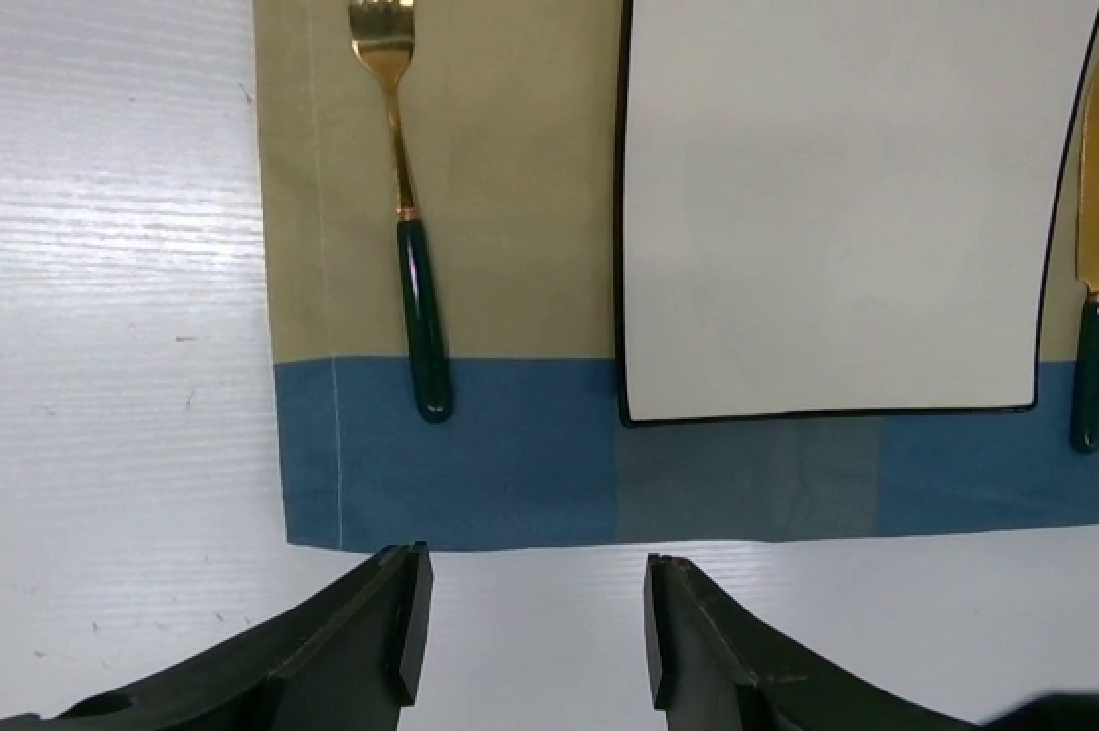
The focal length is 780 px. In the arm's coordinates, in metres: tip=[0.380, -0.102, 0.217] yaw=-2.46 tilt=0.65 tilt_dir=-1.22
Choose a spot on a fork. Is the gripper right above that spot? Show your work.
Fork: pixel (406, 218)
Where the gripper would land: (443, 399)
Gap right in the picture ~ -0.012 m
Gap up in the picture ~ 0.074 m
Picture right, in the arm's axes = (cos(yaw), sin(yaw)) = (cos(-2.46), sin(-2.46)) = (-0.777, -0.630)
Picture up, in the arm's axes = (-sin(yaw), cos(yaw)) = (0.630, -0.777)
Move = gap right * picture right + gap up * picture up = -0.012 * (-0.777, -0.630) + 0.074 * (0.630, -0.777) = (0.056, -0.050) m
Goal = tip + move = (0.380, -0.102) + (0.056, -0.050) = (0.436, -0.152) m
Length of the move = sqrt(0.056**2 + (-0.050)**2) = 0.075 m
Lined up (within 0.02 m)? 0.075 >= 0.02, so no
